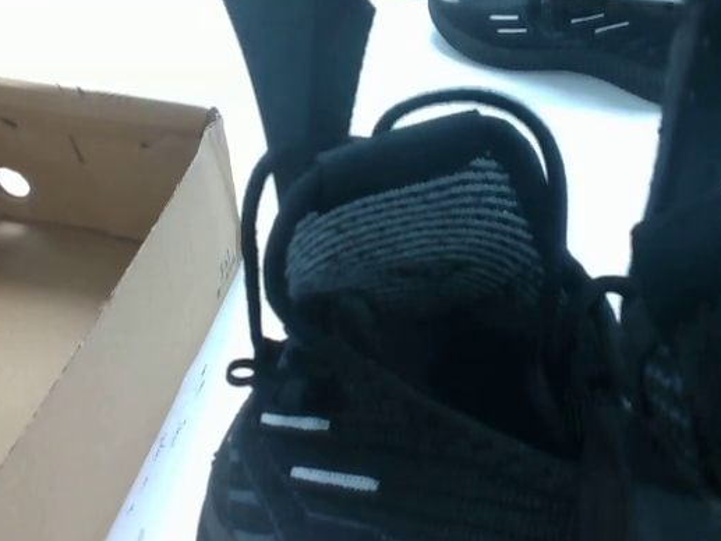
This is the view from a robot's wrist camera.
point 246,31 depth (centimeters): 17.6
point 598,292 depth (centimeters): 15.2
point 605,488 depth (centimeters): 9.0
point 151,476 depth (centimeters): 48.0
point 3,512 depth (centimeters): 34.5
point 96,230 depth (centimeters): 59.2
